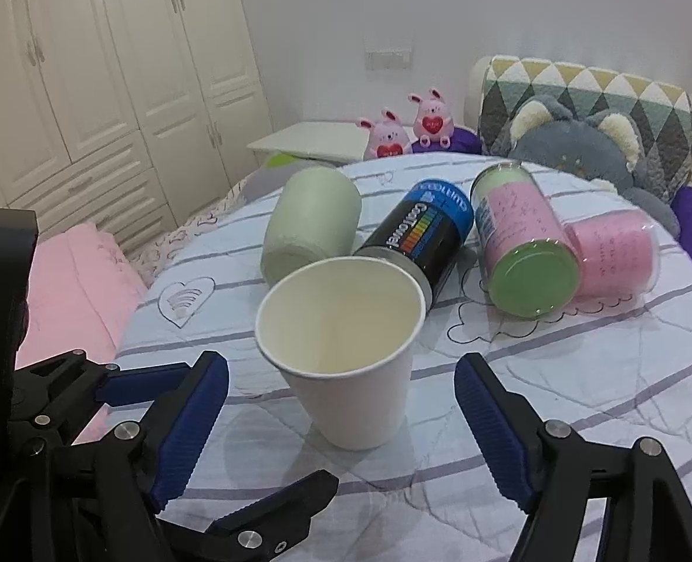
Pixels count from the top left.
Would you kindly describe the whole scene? An open black gripper with blue pads reaches over a pale striped cloth surface towards a white cup. Behind the cup are a pale green cylinder, a black-and-blue can and two pink cylinders. Further back are white cupboards, two pink rabbit figures and a grey plush toy.
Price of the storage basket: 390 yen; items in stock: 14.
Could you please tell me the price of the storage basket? 390 yen
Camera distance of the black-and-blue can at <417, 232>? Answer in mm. 238 millimeters
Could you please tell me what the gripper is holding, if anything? Nothing, its jaws are open
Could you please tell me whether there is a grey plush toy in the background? Yes, there is
